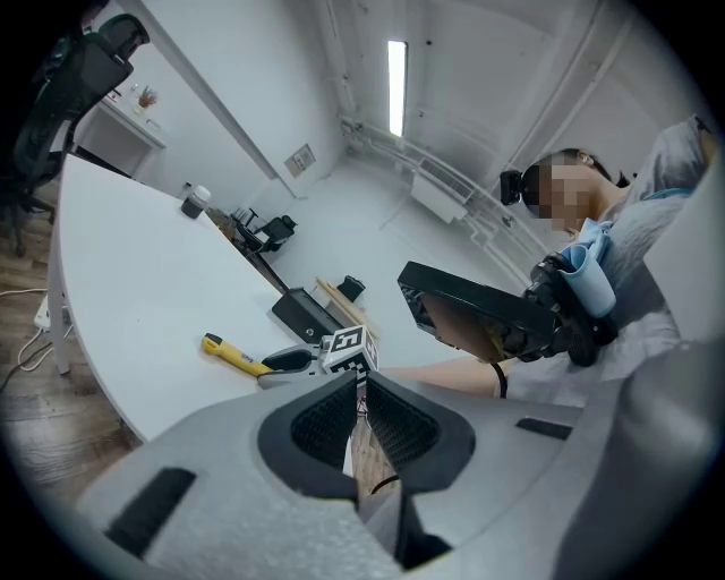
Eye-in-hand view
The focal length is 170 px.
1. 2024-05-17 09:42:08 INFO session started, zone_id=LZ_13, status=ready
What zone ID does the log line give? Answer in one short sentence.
The zone ID is LZ_13.
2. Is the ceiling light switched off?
No, the ceiling light is on.
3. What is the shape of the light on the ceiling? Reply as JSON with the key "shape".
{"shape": "long rectangle"}
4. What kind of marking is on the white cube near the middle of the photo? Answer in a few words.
Black-and-white square marker patterns
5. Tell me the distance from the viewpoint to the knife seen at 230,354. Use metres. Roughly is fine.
0.2 m
